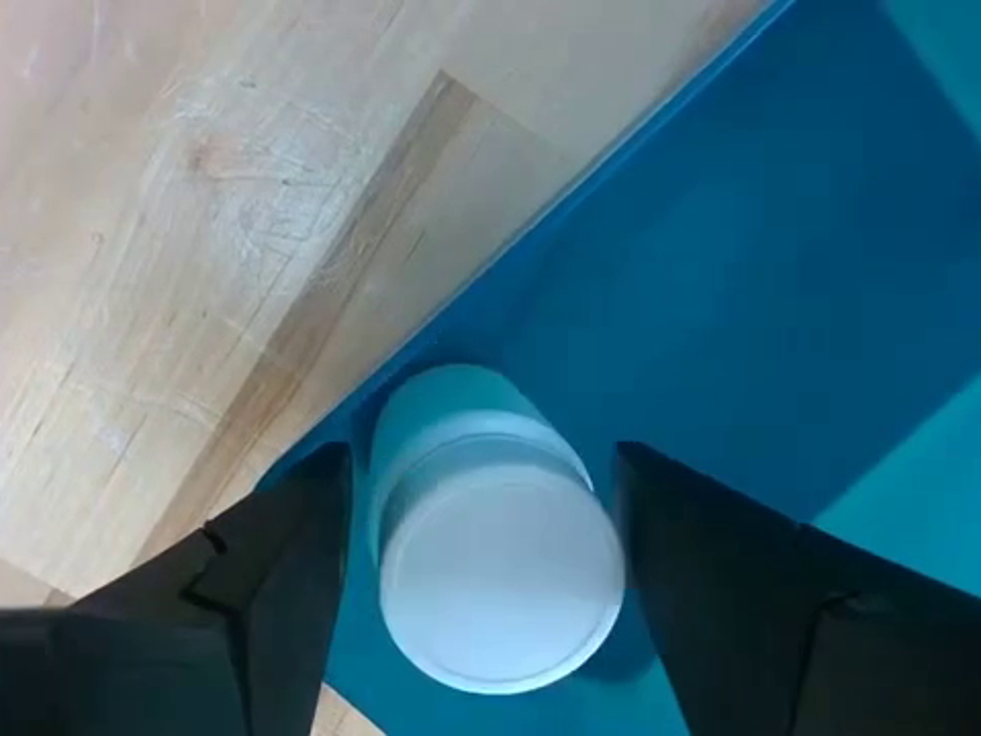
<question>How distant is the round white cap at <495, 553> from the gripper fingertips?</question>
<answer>~3.1 centimeters.</answer>
